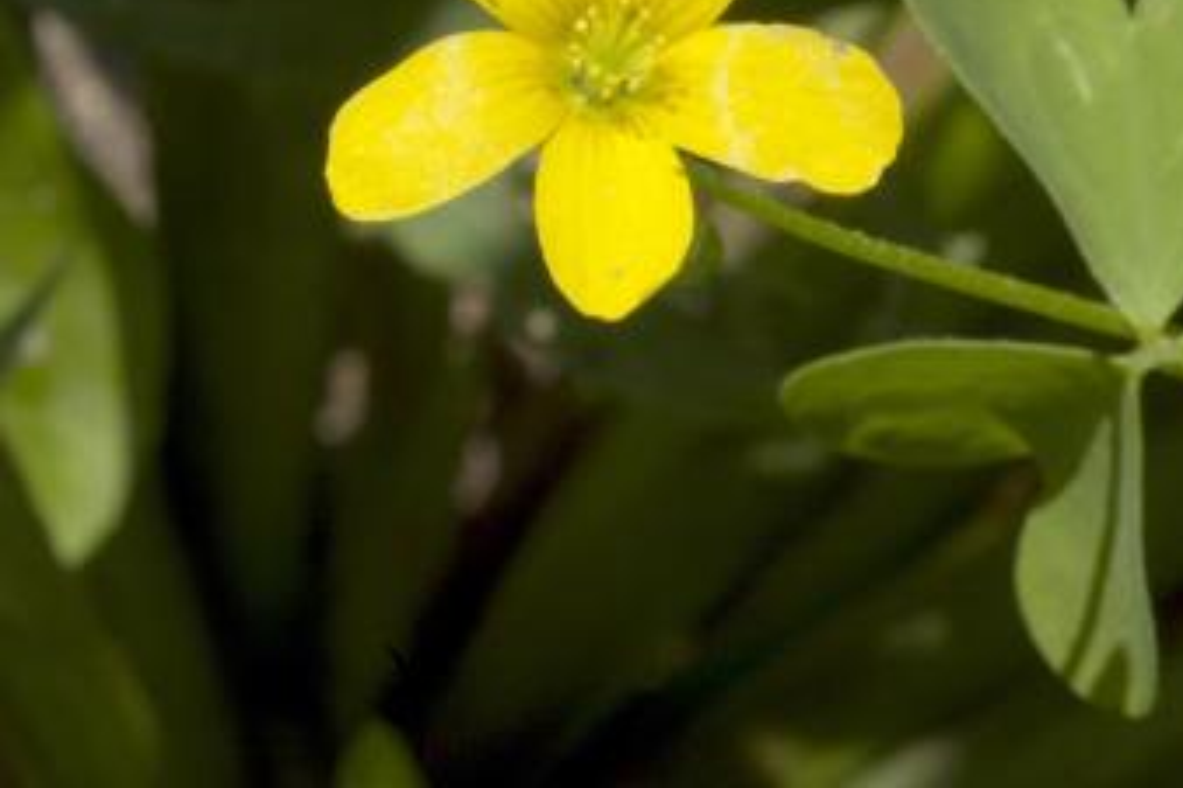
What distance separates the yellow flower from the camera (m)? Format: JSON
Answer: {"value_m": 0.127}
